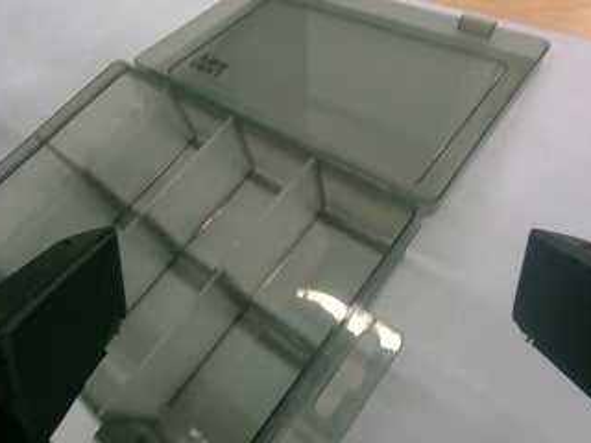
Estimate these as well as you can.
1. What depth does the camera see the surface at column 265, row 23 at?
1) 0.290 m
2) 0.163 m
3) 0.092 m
1
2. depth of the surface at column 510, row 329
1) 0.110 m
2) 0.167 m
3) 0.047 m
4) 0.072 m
2
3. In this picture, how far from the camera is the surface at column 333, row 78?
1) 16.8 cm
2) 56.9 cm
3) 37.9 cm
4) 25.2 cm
4
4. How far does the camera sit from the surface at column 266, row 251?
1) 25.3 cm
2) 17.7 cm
2
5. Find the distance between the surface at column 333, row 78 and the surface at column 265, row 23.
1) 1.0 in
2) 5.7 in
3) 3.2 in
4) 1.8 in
3
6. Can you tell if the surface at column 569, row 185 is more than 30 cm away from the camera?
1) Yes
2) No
2
